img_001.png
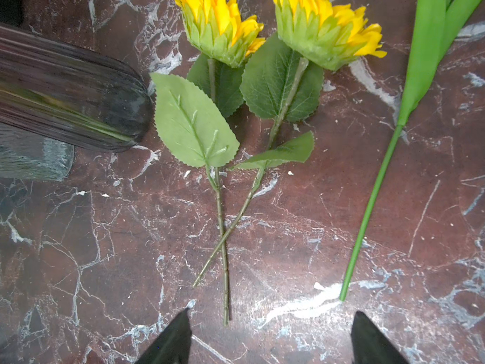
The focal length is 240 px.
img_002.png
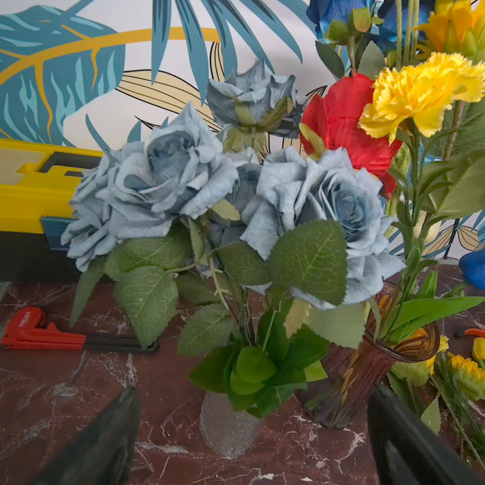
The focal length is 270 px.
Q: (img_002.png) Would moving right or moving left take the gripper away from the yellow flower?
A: Left
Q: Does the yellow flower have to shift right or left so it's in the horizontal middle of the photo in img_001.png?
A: Left
